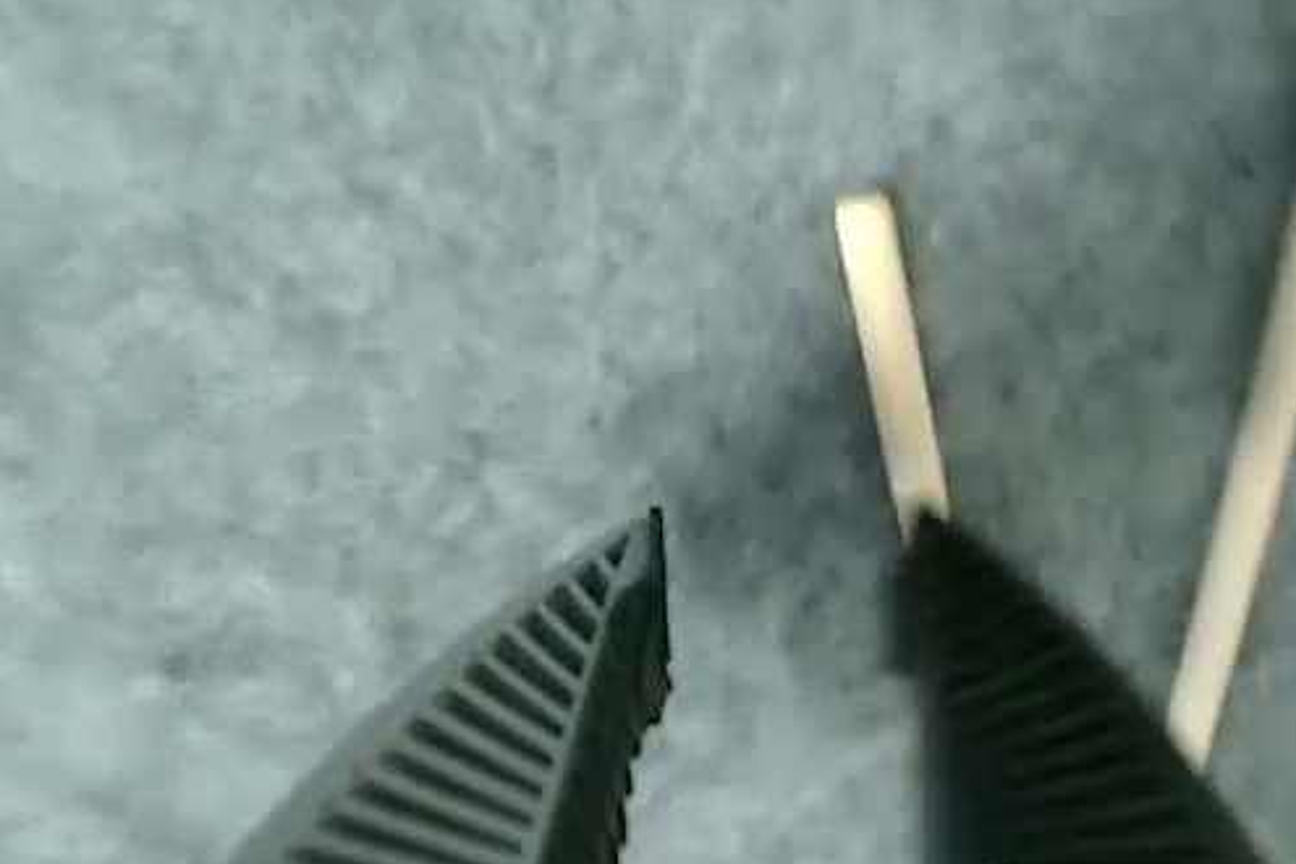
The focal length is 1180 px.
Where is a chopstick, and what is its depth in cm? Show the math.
Location: (870, 346)
Edge pixels: (859, 196), (923, 514)
Size in the image = √((923 − 859)² + (514 − 196)²) = 324 px
Actual size ≈ 3.5 cm
Depth = focal length × actual size / size in the image = 1180 × 3.5 / 324 = 12.7 cm
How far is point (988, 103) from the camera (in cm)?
12.1
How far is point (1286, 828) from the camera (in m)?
0.156
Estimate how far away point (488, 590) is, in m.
0.134
